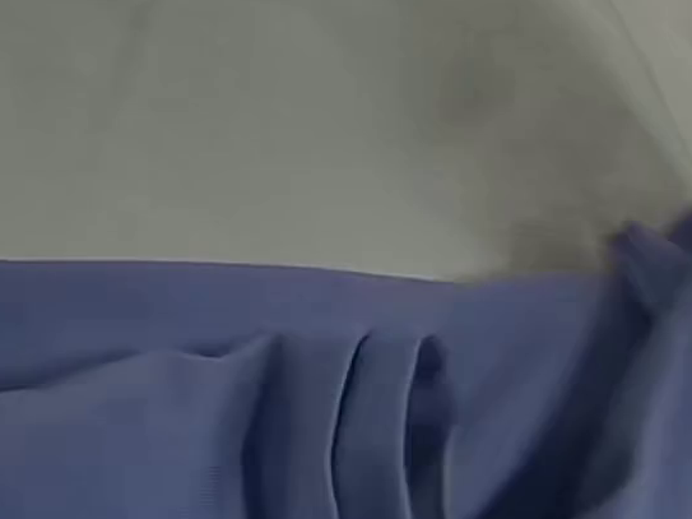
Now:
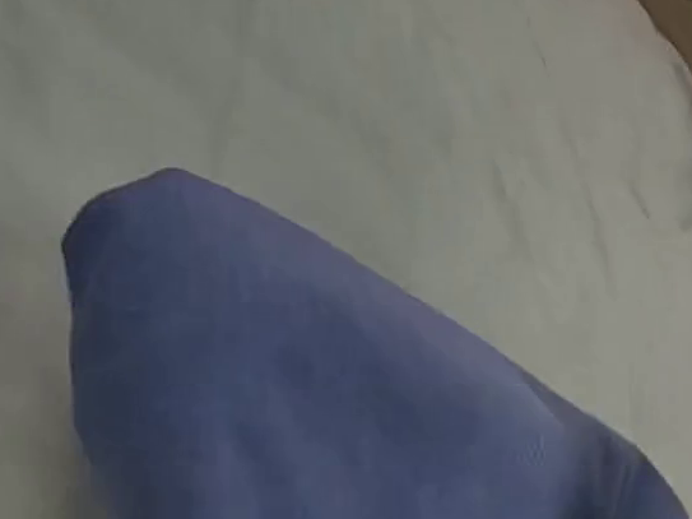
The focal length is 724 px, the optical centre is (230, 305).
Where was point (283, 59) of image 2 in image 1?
out of view
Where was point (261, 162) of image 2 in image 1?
[200, 56]
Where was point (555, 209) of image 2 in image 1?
[592, 64]
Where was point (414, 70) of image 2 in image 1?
out of view
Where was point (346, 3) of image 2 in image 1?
out of view
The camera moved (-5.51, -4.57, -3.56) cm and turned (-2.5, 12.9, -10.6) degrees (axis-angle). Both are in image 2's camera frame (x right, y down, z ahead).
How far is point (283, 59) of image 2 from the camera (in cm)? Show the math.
Same point in image 1: out of view, so can't triangulate
Estimated depth ≈ 29.3 cm
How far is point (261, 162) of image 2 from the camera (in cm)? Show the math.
Same point in image 1: (200, 56)
Lens distortion: too large to triangulate
Estimated depth ≈ 25.4 cm
